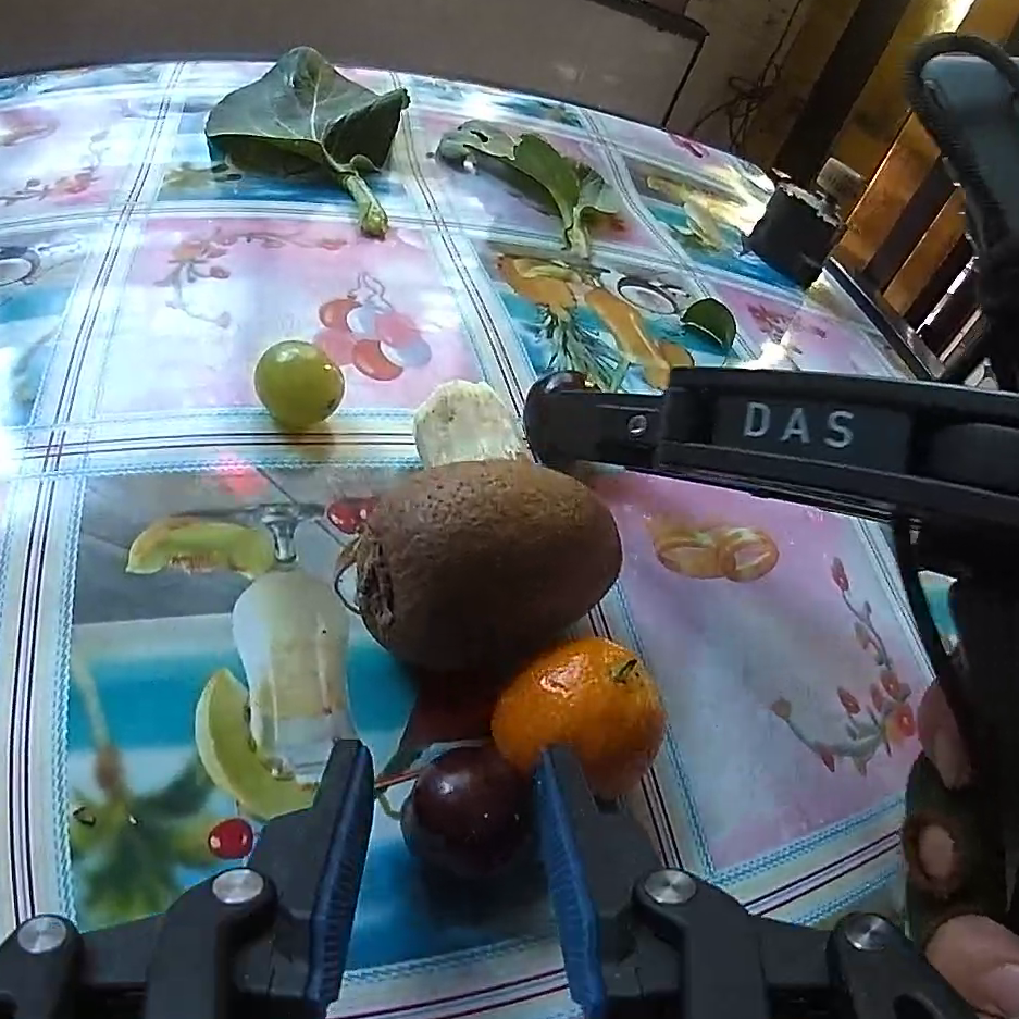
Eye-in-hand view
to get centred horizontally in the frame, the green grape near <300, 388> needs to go right.
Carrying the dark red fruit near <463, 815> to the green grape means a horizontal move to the left in the frame.
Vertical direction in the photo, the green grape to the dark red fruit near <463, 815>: down.
